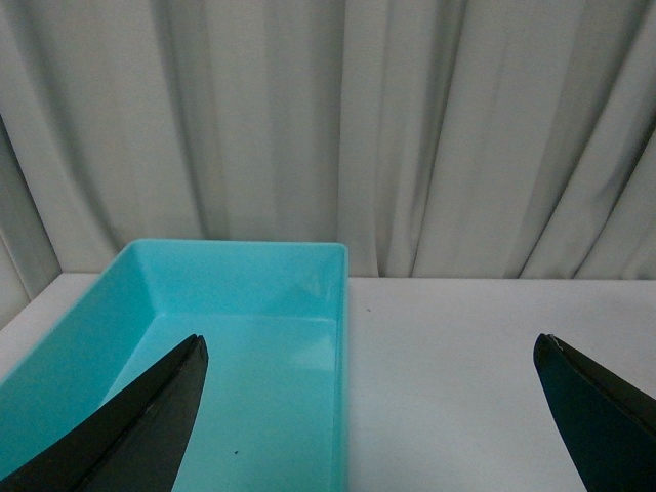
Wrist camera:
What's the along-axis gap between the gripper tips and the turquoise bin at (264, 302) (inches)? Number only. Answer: 12.2
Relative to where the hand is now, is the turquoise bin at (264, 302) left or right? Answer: left
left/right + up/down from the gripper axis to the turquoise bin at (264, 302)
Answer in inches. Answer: 3.2 left; 8.8 down
